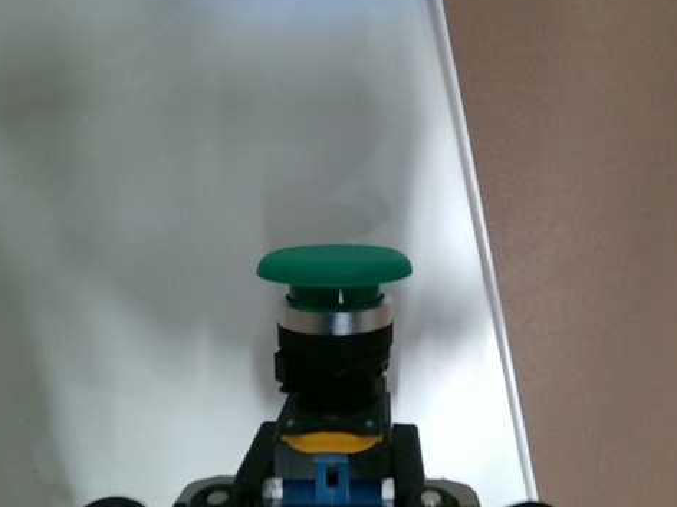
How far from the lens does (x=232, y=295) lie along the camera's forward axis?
0.604ft

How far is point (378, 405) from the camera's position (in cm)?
13.8

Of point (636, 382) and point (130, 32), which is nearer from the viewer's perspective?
point (130, 32)

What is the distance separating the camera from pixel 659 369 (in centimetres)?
25.1

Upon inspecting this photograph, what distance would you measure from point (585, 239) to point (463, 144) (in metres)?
0.070

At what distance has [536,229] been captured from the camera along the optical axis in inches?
9.60

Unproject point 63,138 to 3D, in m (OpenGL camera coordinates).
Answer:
(-0.085, 0.036, -0.178)

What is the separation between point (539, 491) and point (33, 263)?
24.4cm

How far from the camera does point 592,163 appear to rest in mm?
236

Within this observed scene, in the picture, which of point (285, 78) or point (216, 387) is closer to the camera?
point (285, 78)

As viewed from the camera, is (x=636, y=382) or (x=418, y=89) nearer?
(x=418, y=89)

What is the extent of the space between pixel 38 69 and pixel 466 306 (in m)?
0.151

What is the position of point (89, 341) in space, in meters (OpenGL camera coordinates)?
(-0.082, -0.029, -0.190)

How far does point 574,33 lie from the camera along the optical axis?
0.227m

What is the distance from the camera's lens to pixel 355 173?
173 mm

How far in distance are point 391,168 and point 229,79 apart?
5.6 centimetres

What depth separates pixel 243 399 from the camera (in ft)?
0.626

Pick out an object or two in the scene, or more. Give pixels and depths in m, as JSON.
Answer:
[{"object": "button", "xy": [335, 342], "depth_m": 0.133}]
